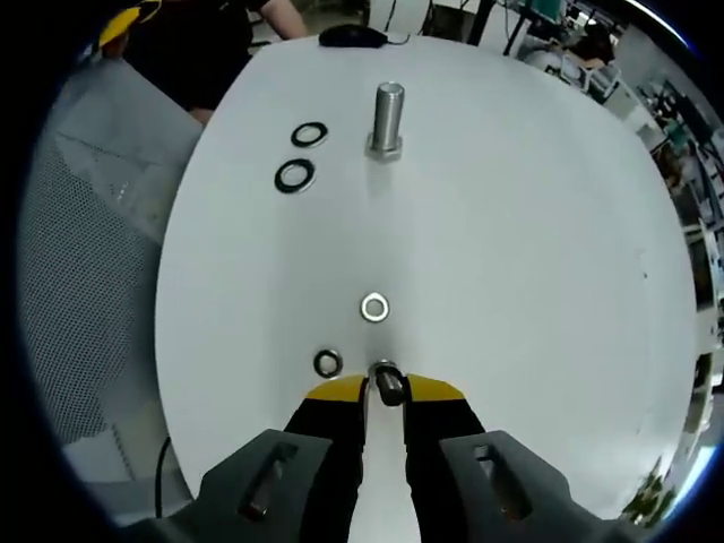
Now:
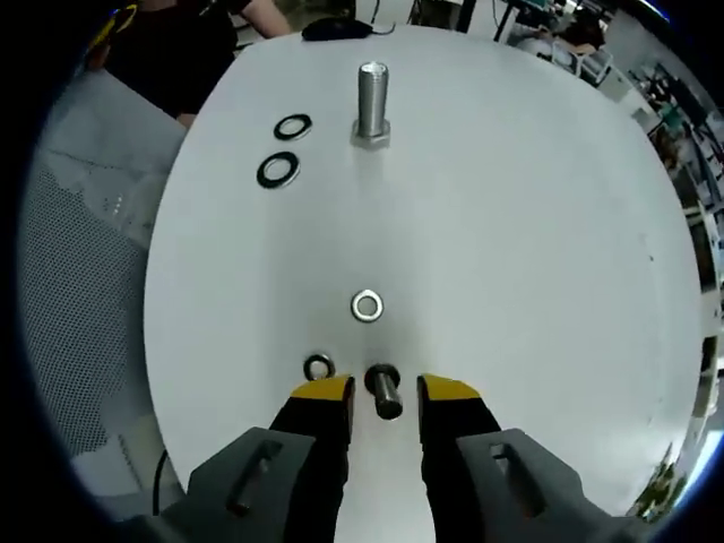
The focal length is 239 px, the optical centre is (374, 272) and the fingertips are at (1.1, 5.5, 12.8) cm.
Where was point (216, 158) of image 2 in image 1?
[233, 159]
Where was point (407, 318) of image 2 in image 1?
[410, 320]
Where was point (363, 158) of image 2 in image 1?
[376, 170]
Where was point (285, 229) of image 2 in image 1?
[300, 232]
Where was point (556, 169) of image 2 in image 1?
[556, 185]
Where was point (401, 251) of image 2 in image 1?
[406, 259]
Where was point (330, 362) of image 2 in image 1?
[338, 358]
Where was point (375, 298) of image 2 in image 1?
[381, 300]
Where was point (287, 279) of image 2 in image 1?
[300, 280]
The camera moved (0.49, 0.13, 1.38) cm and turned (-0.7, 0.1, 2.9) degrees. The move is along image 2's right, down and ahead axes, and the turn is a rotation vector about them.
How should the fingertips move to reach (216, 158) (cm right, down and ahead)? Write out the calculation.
Same point in image 1: (233, 159)
Lens distortion: too large to triangulate
Estimated depth ≈ 16.9 cm
Right of the camera ≈ -14.7 cm
Down from the camera ≈ -10.6 cm
Offset = (right, down, depth) - fingertips = (-14.7, -10.6, 16.9) - (1.1, 5.5, 12.8) = (-15.8, -16.1, 4.1) cm
Would the fingertips close on that exact spot? no
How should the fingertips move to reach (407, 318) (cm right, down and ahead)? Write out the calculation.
Same point in image 1: (410, 320)
Lens distortion: small
With the camera's turn undone = (410, 320) rotated by (0.7, -0.1, -2.9) degrees = (412, 315)
Disparity in x = 412 - 407 = 5 px, too small to triangulate
Estimated depth ≈ 13.9 cm
Right of the camera = (x - centre x) * depth / focal length = (407 - 374) * 13.9 / 239 = 1.9 cm
Down from the camera = (y - centre y) * depth / focal length = (318 - 272) * 13.9 / 239 = 2.7 cm
Offset = (right, down, depth) - fingertips = (1.9, 2.7, 13.9) - (1.1, 5.5, 12.8) = (0.8, -2.8, 1.1) cm
Would the fingertips close on that exact spot? no
